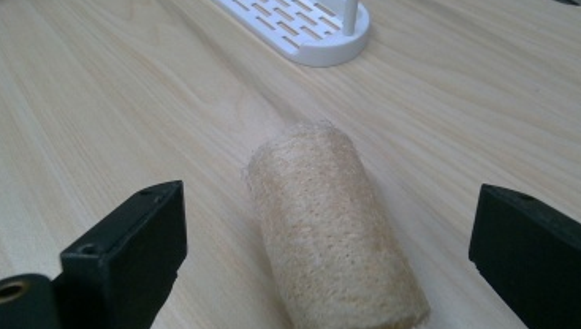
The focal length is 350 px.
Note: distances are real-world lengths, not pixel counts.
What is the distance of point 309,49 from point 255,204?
124 millimetres

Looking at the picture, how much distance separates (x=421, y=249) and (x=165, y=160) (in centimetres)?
14.1

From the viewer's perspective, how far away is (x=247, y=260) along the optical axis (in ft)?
0.519

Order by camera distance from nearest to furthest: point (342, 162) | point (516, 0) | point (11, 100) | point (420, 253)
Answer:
1. point (342, 162)
2. point (420, 253)
3. point (11, 100)
4. point (516, 0)

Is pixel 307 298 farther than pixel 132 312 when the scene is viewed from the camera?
Yes

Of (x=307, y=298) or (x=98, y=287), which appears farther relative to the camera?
(x=307, y=298)

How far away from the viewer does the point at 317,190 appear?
0.402ft

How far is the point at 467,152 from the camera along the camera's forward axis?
7.50 inches

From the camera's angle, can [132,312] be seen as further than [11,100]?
No

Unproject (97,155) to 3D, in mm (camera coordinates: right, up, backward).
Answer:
(-108, 5, -193)

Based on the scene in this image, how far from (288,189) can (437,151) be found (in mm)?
107

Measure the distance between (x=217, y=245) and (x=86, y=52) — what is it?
17.9 centimetres

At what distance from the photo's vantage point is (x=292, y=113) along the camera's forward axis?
208 millimetres

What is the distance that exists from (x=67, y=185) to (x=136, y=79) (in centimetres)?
8.3

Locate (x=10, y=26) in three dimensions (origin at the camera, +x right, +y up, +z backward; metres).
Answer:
(-0.212, 0.105, -0.264)

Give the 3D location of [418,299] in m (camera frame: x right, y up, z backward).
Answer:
(0.042, -0.044, -0.110)

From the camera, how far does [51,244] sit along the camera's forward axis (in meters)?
0.164

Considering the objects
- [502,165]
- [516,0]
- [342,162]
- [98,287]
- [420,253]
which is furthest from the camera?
[516,0]

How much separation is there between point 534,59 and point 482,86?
50 millimetres

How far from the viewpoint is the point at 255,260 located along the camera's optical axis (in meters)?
0.158

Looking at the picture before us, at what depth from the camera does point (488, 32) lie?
0.249 metres

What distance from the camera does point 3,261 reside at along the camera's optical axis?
0.160 metres

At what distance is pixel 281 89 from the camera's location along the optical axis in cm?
22.0
